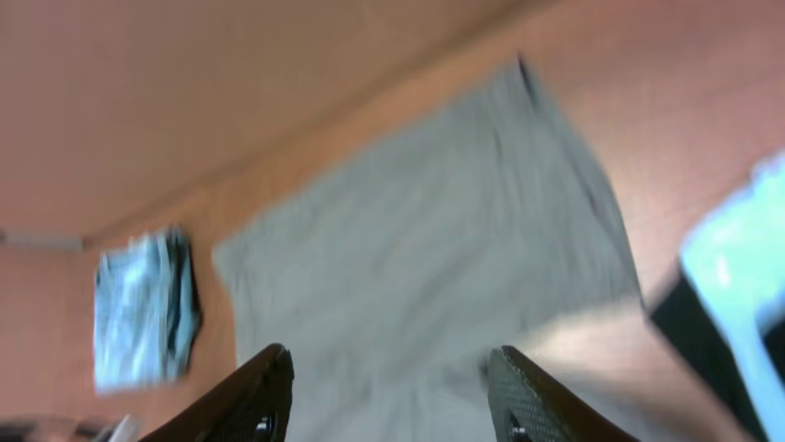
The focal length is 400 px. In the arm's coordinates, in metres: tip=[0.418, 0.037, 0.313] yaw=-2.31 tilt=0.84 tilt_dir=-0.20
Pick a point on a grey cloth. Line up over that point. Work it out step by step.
Grey cloth: pixel (450, 241)
Where the gripper would land: (563, 338)
Offset right in the image ≈ -0.108 m
Offset up in the image ≈ 0.104 m
Image right, in the arm's axes = (cos(yaw), sin(yaw)) = (cos(-2.31), sin(-2.31)) = (-0.674, -0.739)
Image up, in the arm's axes = (-sin(yaw), cos(yaw)) = (0.739, -0.674)
Move = offset right · image right + offset up · image up = -0.108 · (-0.674, -0.739) + 0.104 · (0.739, -0.674) = (0.150, 0.010) m
Target = tip + move = (0.418, 0.037) + (0.150, 0.010) = (0.568, 0.047) m
Distance to move = √(0.150² + 0.010²) = 0.150 m
Lined up already (within 0.02 m)? 0.150 ≥ 0.02, so no
